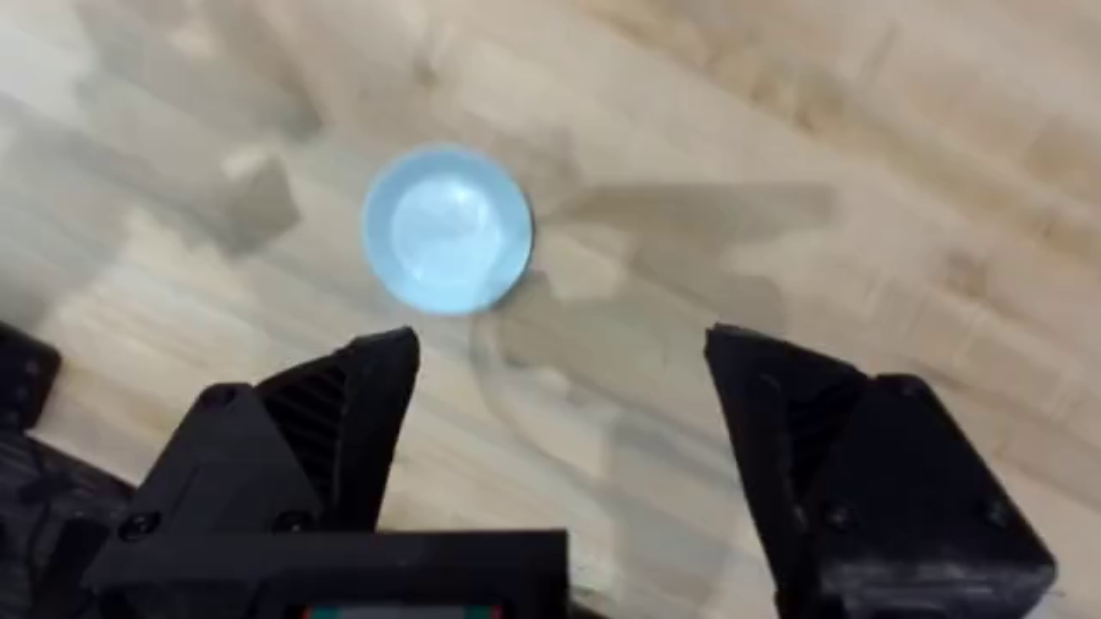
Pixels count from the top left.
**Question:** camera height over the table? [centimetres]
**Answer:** Roughly 43.3 cm

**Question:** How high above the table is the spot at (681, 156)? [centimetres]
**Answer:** Roughly 0.0 cm

